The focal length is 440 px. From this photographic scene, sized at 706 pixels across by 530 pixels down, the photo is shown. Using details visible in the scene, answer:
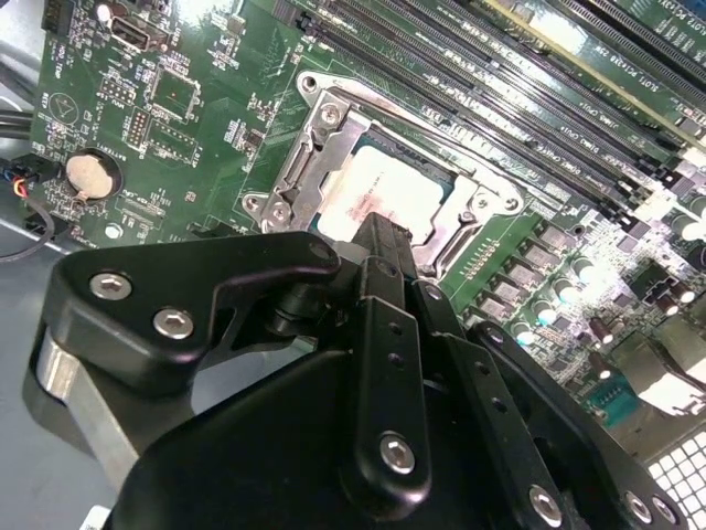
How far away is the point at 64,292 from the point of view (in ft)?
0.223

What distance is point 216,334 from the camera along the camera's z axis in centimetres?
9.5

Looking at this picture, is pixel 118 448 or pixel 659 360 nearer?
pixel 118 448

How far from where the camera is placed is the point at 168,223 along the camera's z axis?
0.202 meters

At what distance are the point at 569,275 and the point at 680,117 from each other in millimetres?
74

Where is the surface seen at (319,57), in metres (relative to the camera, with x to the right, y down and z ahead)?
(-0.012, -0.076, 0.163)

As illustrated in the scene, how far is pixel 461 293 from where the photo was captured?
0.208m

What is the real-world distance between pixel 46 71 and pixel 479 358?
0.195m

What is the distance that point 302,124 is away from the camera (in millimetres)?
174

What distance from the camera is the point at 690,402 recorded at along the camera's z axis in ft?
0.623

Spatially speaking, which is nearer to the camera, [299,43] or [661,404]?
[299,43]

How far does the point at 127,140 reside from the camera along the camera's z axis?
0.184 m

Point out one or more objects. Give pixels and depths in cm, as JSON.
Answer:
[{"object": "silver-grey metal lid", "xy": [381, 199], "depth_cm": 18.0}]

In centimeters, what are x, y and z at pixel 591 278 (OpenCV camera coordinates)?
(10.6, 0.8, 19.2)

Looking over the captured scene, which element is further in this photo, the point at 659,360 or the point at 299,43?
the point at 659,360

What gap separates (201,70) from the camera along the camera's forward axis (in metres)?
0.168

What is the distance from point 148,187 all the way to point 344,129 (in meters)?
0.094

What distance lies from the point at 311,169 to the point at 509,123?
0.079 m
